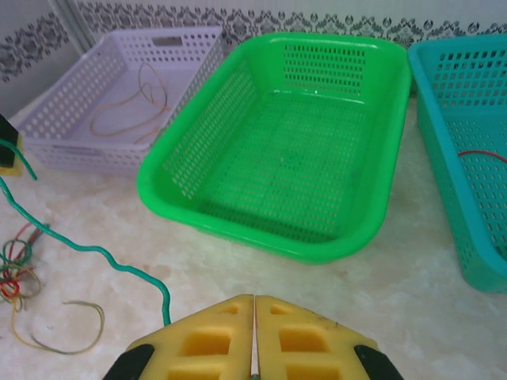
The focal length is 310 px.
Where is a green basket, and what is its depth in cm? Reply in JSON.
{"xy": [275, 161], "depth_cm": 46.0}
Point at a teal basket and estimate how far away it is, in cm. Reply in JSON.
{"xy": [460, 73], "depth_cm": 43.7}
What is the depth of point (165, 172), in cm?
37.2
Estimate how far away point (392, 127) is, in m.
0.339
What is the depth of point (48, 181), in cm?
50.7
